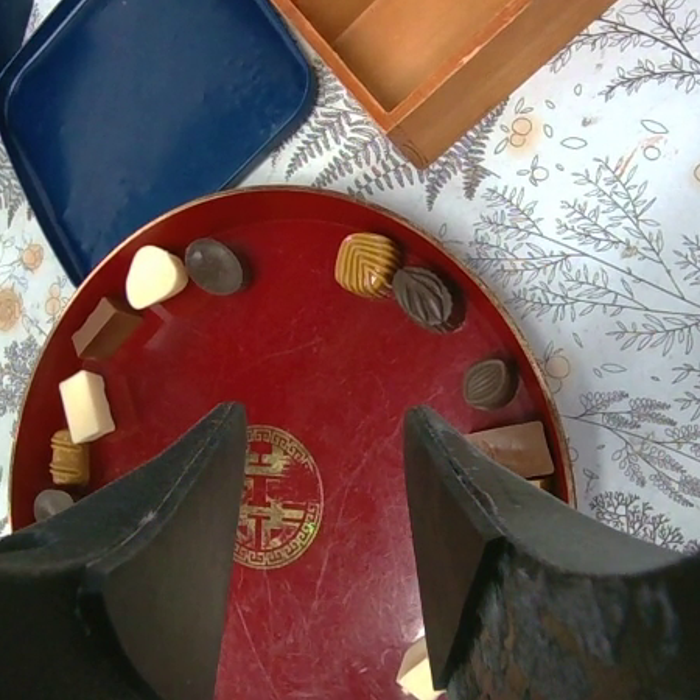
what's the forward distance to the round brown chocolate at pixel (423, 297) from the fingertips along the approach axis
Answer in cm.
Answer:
12.0 cm
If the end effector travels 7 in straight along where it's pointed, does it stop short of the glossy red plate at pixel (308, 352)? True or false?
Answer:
False
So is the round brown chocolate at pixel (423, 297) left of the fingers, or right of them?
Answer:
Right
